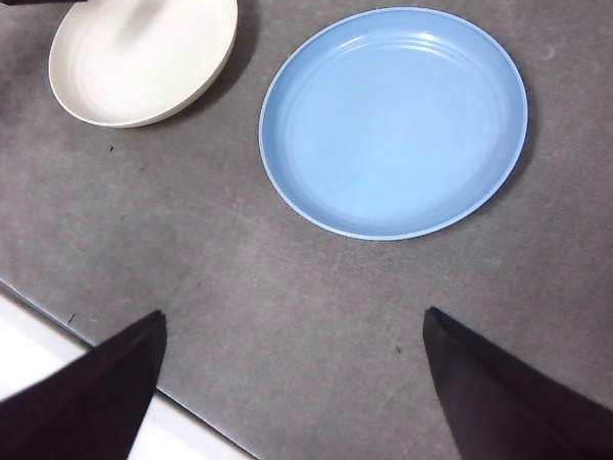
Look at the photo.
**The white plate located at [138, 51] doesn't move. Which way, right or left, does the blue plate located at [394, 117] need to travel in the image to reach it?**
left

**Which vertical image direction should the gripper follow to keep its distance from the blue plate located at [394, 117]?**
down

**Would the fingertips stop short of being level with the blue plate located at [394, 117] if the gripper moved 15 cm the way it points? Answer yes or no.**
yes

